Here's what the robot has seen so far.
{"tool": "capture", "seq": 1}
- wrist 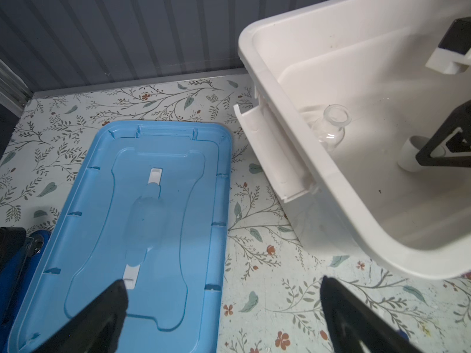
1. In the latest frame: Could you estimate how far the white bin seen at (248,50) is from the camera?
186 millimetres.
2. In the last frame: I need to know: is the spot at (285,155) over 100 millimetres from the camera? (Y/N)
Y.
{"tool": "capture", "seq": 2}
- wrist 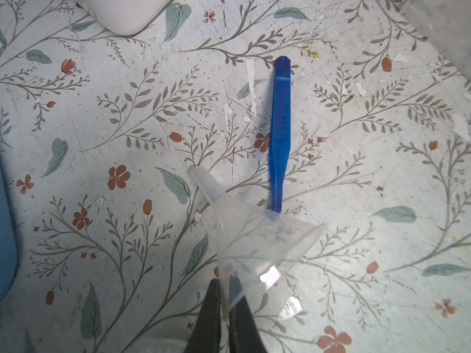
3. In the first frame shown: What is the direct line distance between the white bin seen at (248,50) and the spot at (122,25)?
323 millimetres.
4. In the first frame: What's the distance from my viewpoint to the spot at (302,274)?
261 millimetres.
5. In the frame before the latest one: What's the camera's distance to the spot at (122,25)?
359 millimetres.
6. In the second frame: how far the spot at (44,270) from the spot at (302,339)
172 millimetres.
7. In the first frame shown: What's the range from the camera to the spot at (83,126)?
370 millimetres.
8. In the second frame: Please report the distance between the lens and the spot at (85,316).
122 millimetres.
